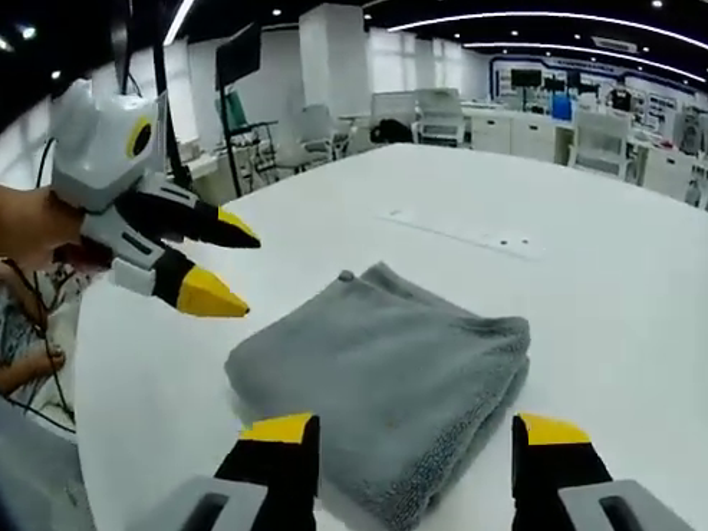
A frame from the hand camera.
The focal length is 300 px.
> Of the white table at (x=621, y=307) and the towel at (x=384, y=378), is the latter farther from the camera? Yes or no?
no
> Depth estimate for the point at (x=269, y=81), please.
421.5 cm
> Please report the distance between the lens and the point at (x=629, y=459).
10.9 cm
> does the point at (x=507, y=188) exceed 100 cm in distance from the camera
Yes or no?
no
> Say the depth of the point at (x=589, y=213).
43.2 cm
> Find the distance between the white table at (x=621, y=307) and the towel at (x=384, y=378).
27.3 cm
